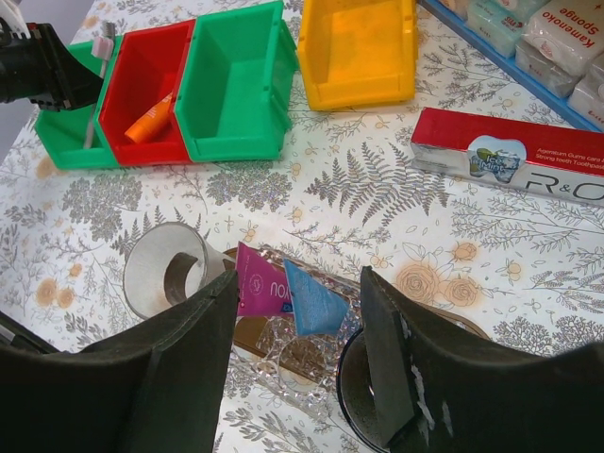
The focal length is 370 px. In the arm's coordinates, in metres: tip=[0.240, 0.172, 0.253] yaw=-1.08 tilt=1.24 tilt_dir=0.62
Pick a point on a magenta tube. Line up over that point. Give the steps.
Magenta tube: at (260, 283)
Going straight down, the gripper lands at: (383, 329)
Offset right in the image ≈ -0.059 m
Offset up in the image ≈ 0.018 m
Image right, in the arm's axes = (cos(yaw), sin(yaw)) = (cos(-1.08), sin(-1.08)) = (0.471, -0.882)
Image up, in the arm's axes = (-sin(yaw), cos(yaw)) = (0.882, 0.471)
Move = offset right × image right + offset up × image up = -0.059 × (0.471, -0.882) + 0.018 × (0.882, 0.471) = (-0.012, 0.061) m
New position = tip + move = (0.240, 0.172) + (-0.012, 0.061) = (0.228, 0.233) m
Distance to move = √((-0.012)² + 0.061²) = 0.062 m
Lined up to begin with (within 0.02 m)? 0.062 ≥ 0.02, so no
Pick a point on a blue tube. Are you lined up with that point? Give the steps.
Blue tube: at (311, 302)
Going straight down, the gripper lands at: (383, 329)
Offset right in the image ≈ -0.023 m
Offset up in the image ≈ 0.003 m
Image right, in the arm's axes = (cos(yaw), sin(yaw)) = (cos(-1.08), sin(-1.08)) = (0.471, -0.882)
Image up, in the arm's axes = (-sin(yaw), cos(yaw)) = (0.882, 0.471)
Move = offset right × image right + offset up × image up = -0.023 × (0.471, -0.882) + 0.003 × (0.882, 0.471) = (-0.008, 0.022) m
New position = tip + move = (0.240, 0.172) + (-0.008, 0.022) = (0.232, 0.194) m
Distance to move = √((-0.008)² + 0.022²) = 0.023 m
Lined up (within 0.02 m)? 0.023 ≥ 0.02, so no
